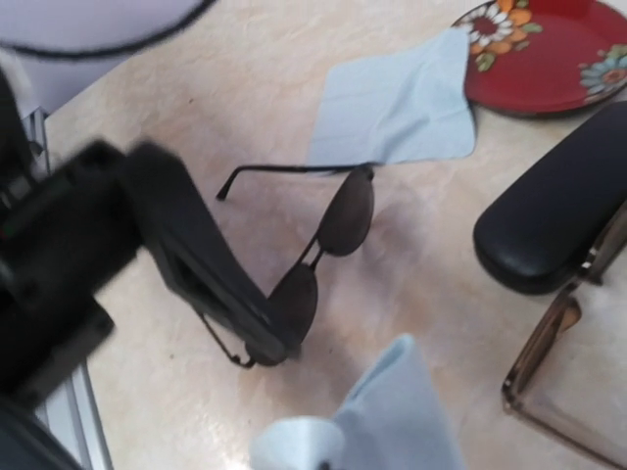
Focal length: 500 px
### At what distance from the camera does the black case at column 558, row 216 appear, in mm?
255

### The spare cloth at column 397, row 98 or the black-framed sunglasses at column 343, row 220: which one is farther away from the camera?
spare cloth

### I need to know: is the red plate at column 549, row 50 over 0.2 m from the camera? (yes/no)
Yes.

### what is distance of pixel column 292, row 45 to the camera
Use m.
0.503

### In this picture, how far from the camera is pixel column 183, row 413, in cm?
30.4

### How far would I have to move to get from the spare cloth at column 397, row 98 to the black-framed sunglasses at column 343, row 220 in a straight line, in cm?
14.9

